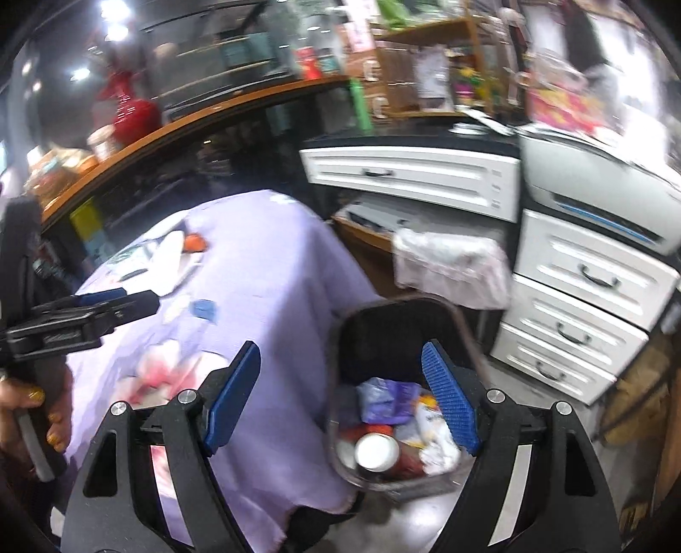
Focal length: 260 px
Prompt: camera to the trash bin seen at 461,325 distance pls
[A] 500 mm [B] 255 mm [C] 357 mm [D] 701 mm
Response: C

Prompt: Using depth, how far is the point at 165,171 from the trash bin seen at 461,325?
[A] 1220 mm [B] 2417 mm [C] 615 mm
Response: B

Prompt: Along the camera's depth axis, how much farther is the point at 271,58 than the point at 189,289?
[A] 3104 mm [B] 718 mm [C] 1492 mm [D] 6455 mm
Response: B

